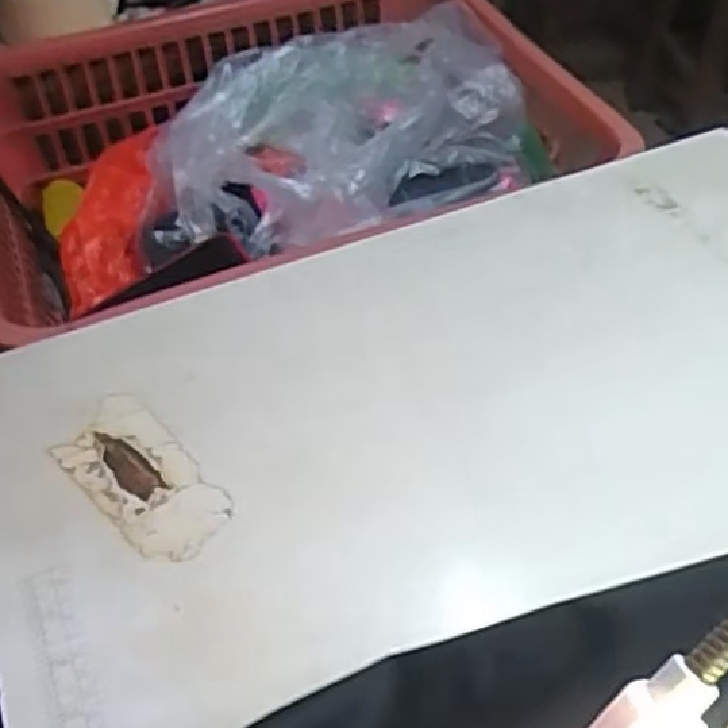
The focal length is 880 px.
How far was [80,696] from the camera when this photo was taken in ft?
1.15

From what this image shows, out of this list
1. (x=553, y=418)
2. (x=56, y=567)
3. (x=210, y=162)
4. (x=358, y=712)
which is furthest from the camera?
(x=210, y=162)

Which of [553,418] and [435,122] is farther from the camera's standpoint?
[435,122]

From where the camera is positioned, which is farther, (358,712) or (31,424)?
(31,424)

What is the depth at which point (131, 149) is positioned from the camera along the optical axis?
2.514ft

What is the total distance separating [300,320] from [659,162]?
0.903 ft

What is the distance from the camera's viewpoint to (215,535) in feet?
1.33

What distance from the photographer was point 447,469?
1.408 feet

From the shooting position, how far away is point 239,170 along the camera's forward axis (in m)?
0.68

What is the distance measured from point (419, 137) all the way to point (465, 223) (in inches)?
6.24

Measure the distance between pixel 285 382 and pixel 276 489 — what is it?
0.236 ft

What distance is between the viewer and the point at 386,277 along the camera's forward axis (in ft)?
1.75

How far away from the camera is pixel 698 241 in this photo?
540 millimetres

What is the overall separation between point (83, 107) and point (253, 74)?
0.17 m

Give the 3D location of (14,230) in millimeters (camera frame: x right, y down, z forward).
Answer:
(-270, -103, 680)

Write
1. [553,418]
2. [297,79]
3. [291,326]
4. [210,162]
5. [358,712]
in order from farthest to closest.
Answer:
[297,79] → [210,162] → [291,326] → [553,418] → [358,712]

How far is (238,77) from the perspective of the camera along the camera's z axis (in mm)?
745

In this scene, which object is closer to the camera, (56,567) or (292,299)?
(56,567)

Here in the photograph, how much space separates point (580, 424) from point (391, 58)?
47.5 centimetres

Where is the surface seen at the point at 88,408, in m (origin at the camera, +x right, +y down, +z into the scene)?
(-0.148, 0.024, 0.469)

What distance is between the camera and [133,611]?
378mm

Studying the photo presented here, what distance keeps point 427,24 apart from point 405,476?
503mm

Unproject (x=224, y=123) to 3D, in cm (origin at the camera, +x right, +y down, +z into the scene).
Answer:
(-11.3, -19.4, 72.3)
